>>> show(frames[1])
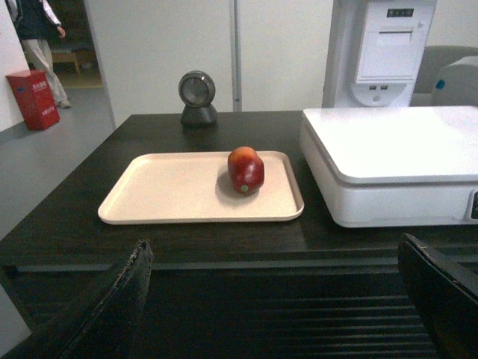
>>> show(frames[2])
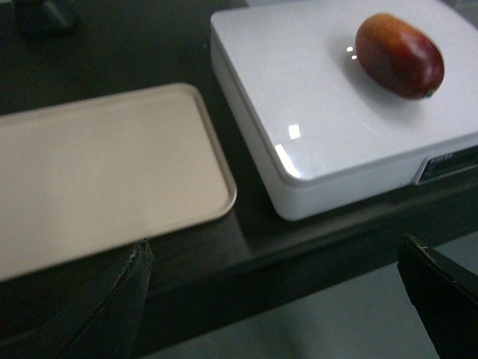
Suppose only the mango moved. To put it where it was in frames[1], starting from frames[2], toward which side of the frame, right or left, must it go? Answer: Left.
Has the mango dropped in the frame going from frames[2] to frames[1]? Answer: Yes.
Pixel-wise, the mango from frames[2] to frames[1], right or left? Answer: Left.
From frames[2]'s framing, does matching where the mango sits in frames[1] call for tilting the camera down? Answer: No.
